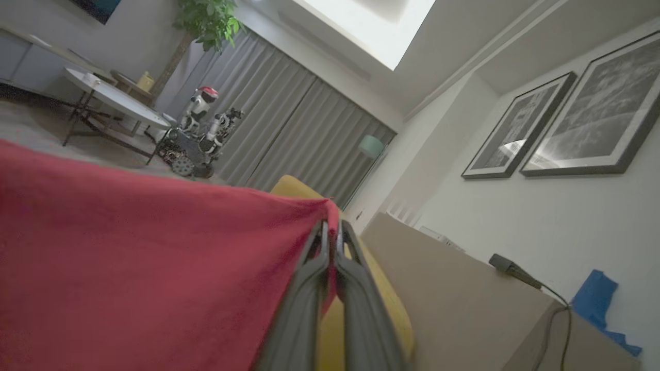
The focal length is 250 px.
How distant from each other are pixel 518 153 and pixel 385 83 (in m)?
2.56

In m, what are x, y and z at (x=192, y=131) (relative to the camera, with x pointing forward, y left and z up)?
(3.410, 1.864, 1.012)

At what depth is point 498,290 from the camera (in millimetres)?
541

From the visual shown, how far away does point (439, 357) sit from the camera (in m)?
0.57

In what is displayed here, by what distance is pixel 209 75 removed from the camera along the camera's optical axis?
3.66 metres

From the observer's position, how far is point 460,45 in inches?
81.36

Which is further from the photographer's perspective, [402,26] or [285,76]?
[285,76]

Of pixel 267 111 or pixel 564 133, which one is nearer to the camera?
pixel 564 133

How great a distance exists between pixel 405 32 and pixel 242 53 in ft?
7.83

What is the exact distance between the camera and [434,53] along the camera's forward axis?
234.1 centimetres

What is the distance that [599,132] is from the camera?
847 millimetres

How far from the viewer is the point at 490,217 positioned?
1.16 m

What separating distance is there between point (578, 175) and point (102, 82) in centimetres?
316.1

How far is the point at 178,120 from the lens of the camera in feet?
11.52

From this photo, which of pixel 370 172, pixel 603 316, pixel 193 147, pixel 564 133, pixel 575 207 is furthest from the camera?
pixel 370 172

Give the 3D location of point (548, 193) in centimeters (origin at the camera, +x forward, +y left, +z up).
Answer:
(93.6, -81.7, 4.8)

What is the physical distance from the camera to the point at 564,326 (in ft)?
1.42

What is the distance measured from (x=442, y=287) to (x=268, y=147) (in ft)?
11.30

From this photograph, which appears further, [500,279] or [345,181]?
[345,181]

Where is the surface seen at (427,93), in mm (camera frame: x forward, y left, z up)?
(2949, -1125, 1319)

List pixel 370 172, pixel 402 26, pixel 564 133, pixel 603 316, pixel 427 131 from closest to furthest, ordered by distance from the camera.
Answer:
1. pixel 603 316
2. pixel 564 133
3. pixel 427 131
4. pixel 402 26
5. pixel 370 172

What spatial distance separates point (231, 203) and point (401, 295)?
2.899 feet

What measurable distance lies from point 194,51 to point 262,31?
3.204ft
